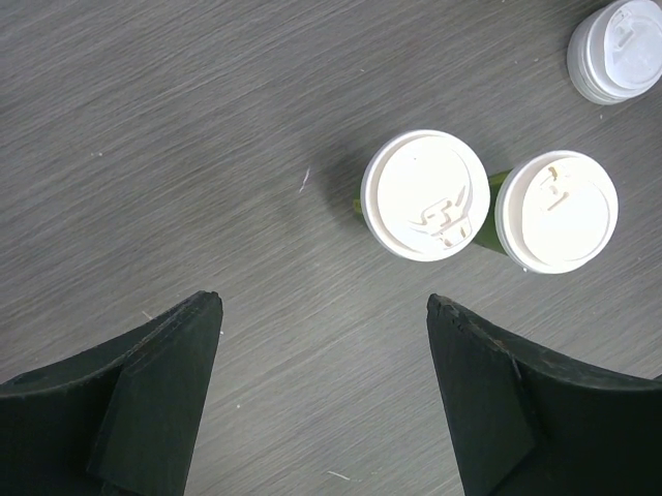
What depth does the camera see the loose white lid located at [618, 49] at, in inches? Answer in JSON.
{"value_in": 14.5}
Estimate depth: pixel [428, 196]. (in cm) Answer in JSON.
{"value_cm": 26.7}
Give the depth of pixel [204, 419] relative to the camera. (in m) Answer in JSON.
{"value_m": 0.377}
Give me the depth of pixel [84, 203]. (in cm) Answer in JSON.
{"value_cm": 34.4}
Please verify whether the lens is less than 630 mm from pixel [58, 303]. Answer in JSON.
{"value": true}
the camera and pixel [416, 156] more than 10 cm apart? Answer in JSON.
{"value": true}
